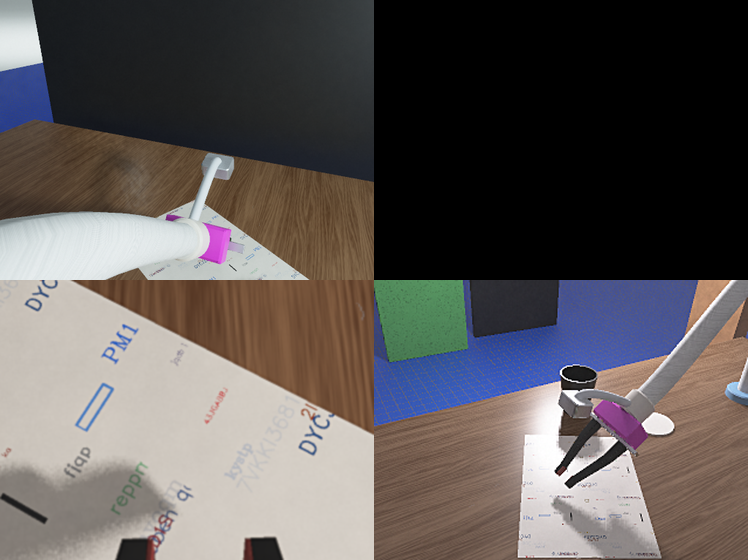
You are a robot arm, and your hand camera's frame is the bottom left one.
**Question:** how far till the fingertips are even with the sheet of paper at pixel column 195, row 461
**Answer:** around 41 millimetres

